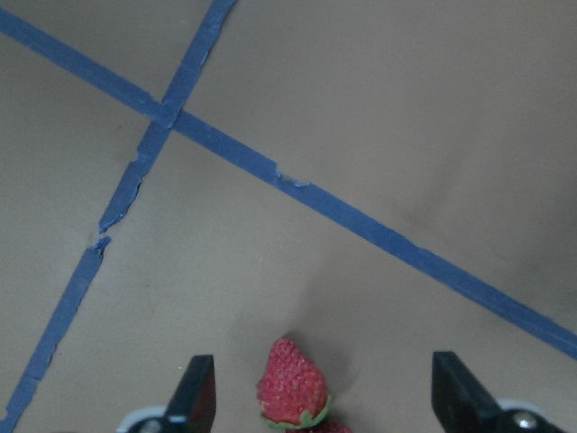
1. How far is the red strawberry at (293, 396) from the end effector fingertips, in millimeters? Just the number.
23
